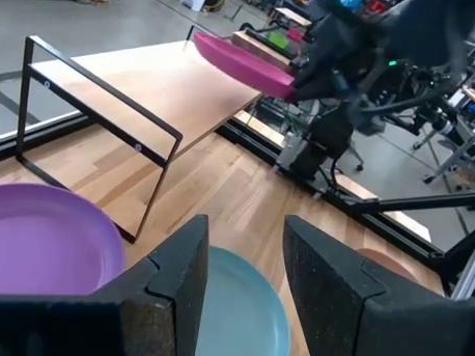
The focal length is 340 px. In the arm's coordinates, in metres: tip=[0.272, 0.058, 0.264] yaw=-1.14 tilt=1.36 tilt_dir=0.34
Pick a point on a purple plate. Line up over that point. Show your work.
Purple plate: at (18, 238)
Spot straight below the gripper: below the image
Error right in the image ≈ -0.136 m
Error up in the image ≈ 0.187 m
Image right, in the arm's axes = (cos(yaw), sin(yaw)) = (cos(-1.14), sin(-1.14)) = (0.418, -0.909)
Image up, in the arm's axes = (-sin(yaw), cos(yaw)) = (0.909, 0.418)
Move = error right × image right + error up × image up = -0.136 × (0.418, -0.909) + 0.187 × (0.909, 0.418) = (0.113, 0.202) m
New position = tip + move = (0.272, 0.058) + (0.113, 0.202) = (0.385, 0.260) m
Length of the move = √(0.113² + 0.202²) = 0.231 m
Lined up to begin with (within 0.02 m)? 0.231 ≥ 0.02, so no
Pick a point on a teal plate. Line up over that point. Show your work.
Teal plate: at (244, 326)
Spot straight below the gripper: below the image
Error right in the image ≈ 0.143 m
Error up in the image ≈ 0.161 m
Image right, in the arm's axes = (cos(yaw), sin(yaw)) = (cos(-1.14), sin(-1.14)) = (0.418, -0.909)
Image up, in the arm's axes = (-sin(yaw), cos(yaw)) = (0.909, 0.418)
Move = error right × image right + error up × image up = 0.143 × (0.418, -0.909) + 0.161 × (0.909, 0.418) = (0.206, -0.063) m
New position = tip + move = (0.272, 0.058) + (0.206, -0.063) = (0.478, -0.005) m
Length of the move = √(0.206² + (-0.063)²) = 0.215 m
Lined up to begin with (within 0.02 m)? 0.215 ≥ 0.02, so no
